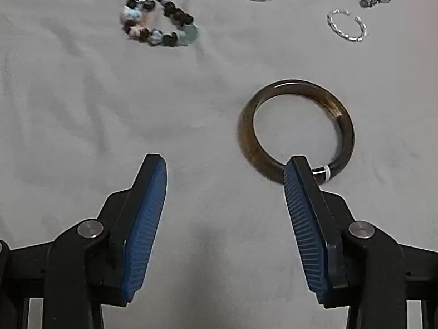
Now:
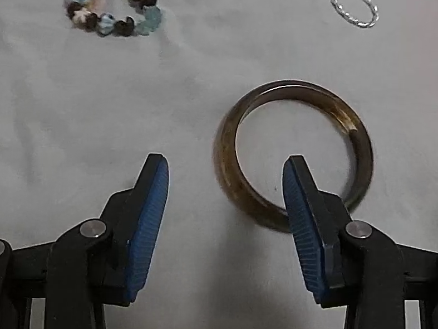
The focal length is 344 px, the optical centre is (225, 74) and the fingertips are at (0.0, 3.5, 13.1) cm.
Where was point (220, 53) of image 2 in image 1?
[242, 59]
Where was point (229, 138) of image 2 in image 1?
[248, 120]
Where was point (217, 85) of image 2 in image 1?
[240, 82]
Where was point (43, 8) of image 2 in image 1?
[103, 23]
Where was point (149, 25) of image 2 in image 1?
[188, 38]
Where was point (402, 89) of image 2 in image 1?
[382, 89]
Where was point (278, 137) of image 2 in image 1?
[285, 121]
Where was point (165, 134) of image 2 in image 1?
[203, 116]
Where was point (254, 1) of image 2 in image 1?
[267, 21]
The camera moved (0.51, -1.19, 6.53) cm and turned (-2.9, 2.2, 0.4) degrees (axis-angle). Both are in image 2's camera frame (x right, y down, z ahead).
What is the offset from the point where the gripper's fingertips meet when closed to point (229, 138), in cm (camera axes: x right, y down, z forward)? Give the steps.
Same point in image 1: (248, 120)
Lens distortion: small
Corrected for the turn = (248, 120) rotated by (2.9, -2.2, -0.4) degrees = (235, 102)
Disparity in y = 102 - 138 = -36 px
Pixels from centre = 102 - 74 = 28 px
Depth = (focal length * move down - pixels from centre * move ahead) / disparity = (344 * (-1.19) - 28 * 6.53) / (-36) = (-409.36 - 182.84) / (-36) = -592.2 / (-36) = 16.5 cm
Right of the camera = (x - centre x) * depth / focal length = (229 - 225) * 16.5 / 344 = 0.2 cm
Down from the camera = (y - centre y) * depth / focal length = (138 - 74) * 16.5 / 344 = 3.1 cm
From the fingertips = (right, down, depth) - fingertips = (0.2, 3.1, 16.5) - (0.0, 3.5, 13.1) = (0.2, -0.4, 3.4) cm
Between the fingers? no
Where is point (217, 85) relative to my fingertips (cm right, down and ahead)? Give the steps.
Same point in image 1: (240, 82)
Lens distortion: small
Corrected for the turn = (240, 82) rotated by (2.9, -2.2, -0.4) degrees = (227, 65)
Disparity in y = 65 - 85 = -20 px
Pixels from centre = 65 - 74 = -9 px
Depth = (focal length * move down - pixels from centre * move ahead) / disparity = (344 * (-1.19) - (-9) * 6.53) / (-20) = (-409.36 - (-58.77)) / (-20) = -350.59 / (-20) = 17.5 cm
Right of the camera = (x - centre x) * depth / focal length = (217 - 225) * 17.5 / 344 = -0.4 cm
Down from the camera = (y - centre y) * depth / focal length = (85 - 74) * 17.5 / 344 = 0.6 cm
From the fingertips = (right, down, depth) - fingertips = (-0.4, 0.6, 17.5) - (0.0, 3.5, 13.1) = (-0.4, -2.9, 4.4) cm
Between the fingers? no
